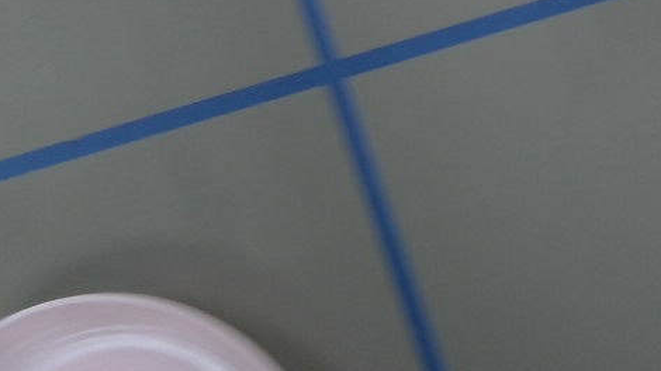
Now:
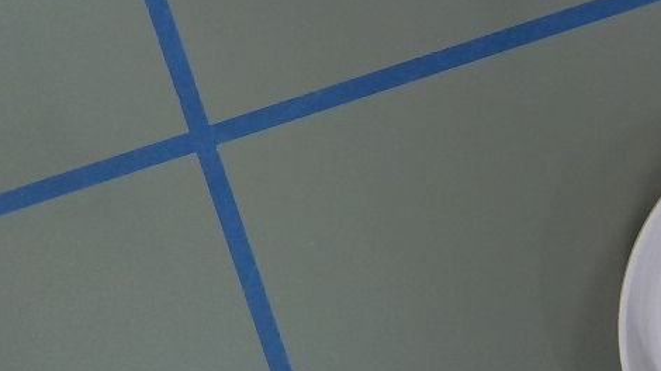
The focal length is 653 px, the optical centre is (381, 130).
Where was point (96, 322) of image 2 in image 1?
out of view
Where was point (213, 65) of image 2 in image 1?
out of view
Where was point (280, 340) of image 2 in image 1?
out of view
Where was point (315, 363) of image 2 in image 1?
out of view
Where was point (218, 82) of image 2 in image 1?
out of view
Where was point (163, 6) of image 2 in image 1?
out of view
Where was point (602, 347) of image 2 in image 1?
out of view
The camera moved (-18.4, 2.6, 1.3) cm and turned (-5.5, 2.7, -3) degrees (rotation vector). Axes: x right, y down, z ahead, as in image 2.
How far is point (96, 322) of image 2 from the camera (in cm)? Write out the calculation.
Same point in image 1: out of view, so can't triangulate
Depth ~ 32.4 cm
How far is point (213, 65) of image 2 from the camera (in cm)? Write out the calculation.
Same point in image 1: out of view, so can't triangulate
Depth ~ 32.0 cm
